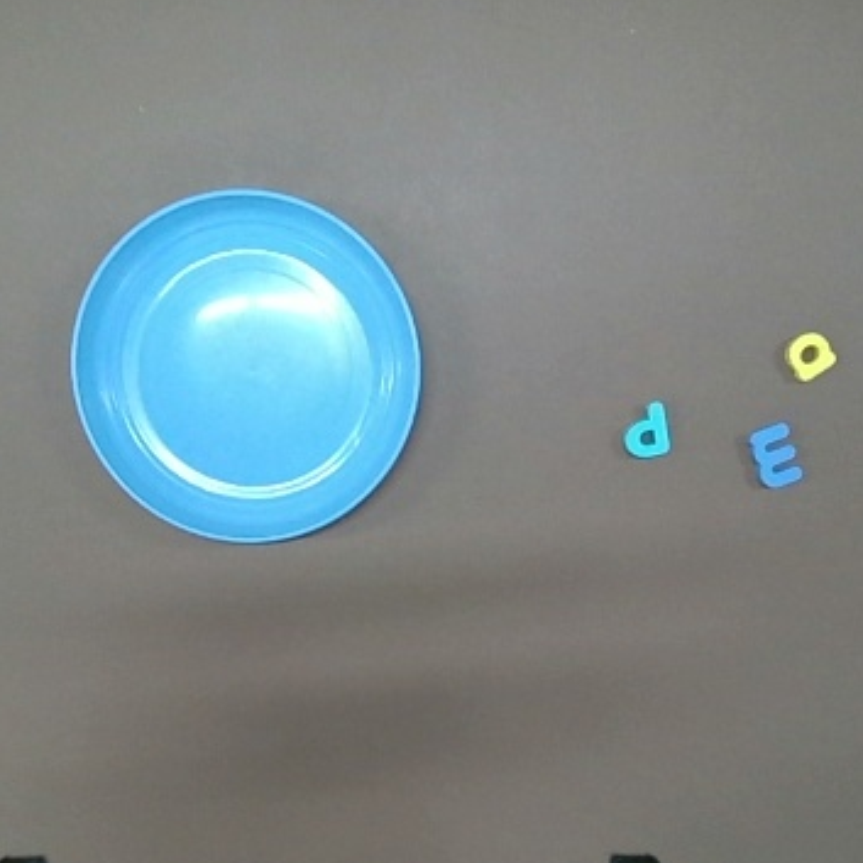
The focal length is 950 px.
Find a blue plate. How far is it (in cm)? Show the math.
Location: (245, 331)
Edge pixels: (245, 191), (245, 541)
Apparent size = 541 − 191 = 350 px
Real size ≈ 19.8 cm
Depth = focal length × real size / apparent size = 950 × 19.8 / 350 = 53.7 cm
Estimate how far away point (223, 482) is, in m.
0.565
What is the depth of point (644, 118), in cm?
54.0
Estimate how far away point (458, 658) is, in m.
0.588
